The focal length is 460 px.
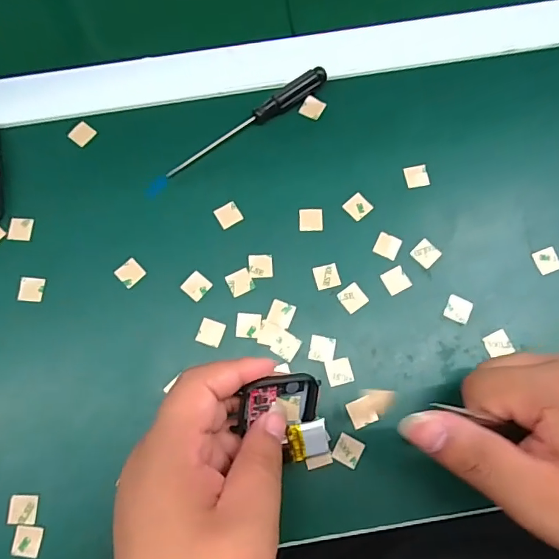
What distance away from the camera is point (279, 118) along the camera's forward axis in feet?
1.083

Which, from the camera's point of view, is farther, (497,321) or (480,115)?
(480,115)

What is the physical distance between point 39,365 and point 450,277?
0.876 ft

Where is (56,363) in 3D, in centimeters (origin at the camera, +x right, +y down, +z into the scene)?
(-14.0, 5.2, 28.7)

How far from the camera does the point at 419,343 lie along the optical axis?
0.944 ft

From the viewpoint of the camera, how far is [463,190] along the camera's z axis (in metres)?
0.318

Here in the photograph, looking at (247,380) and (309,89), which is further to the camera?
(309,89)

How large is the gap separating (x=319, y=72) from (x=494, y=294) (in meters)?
0.193

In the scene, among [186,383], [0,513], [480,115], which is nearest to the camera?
[186,383]

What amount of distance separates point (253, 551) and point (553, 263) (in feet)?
0.825

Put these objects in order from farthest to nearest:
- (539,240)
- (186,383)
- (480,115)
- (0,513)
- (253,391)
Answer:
(480,115), (539,240), (0,513), (253,391), (186,383)

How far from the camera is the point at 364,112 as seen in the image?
1.089ft

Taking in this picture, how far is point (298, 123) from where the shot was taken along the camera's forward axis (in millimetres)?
329

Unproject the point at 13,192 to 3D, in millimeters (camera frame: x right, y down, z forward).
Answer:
(-186, -61, 320)

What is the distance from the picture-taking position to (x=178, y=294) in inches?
11.71

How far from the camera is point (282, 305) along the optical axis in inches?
11.58

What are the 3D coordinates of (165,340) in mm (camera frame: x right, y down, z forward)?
(-72, 38, 290)

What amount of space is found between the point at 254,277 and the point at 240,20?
2.465ft

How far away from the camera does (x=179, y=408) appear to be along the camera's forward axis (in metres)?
0.207

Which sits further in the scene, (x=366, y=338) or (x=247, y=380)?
(x=366, y=338)

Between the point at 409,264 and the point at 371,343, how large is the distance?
0.059 metres

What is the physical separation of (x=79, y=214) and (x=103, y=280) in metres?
0.053

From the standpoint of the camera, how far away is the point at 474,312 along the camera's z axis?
291 millimetres
